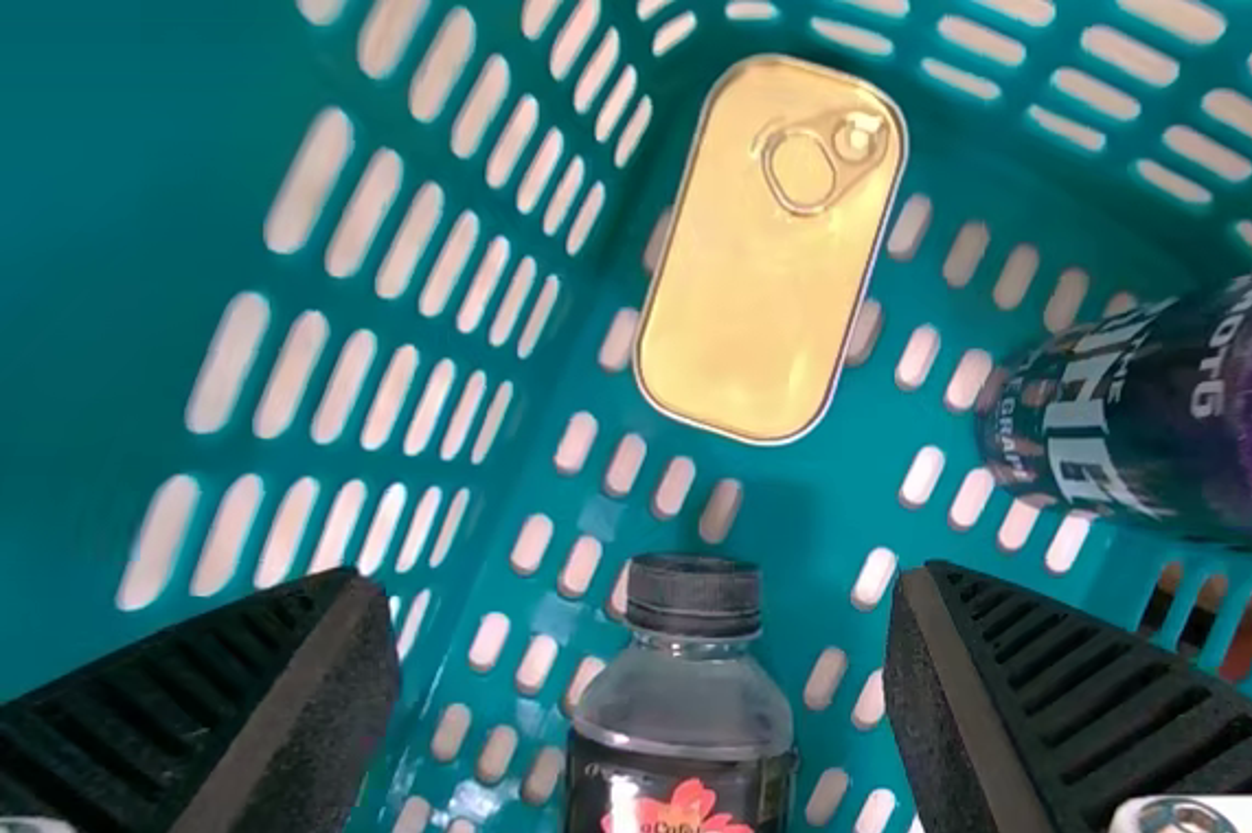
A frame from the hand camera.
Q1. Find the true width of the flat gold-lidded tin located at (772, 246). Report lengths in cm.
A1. around 5.5 centimetres

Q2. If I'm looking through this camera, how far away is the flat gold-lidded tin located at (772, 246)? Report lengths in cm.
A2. around 23.0 centimetres

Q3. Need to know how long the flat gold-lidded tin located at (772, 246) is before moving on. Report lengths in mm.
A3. around 102 millimetres

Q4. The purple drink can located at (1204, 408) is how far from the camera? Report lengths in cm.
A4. around 14.7 centimetres

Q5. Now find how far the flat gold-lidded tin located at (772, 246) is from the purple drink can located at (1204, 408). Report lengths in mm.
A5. around 120 millimetres

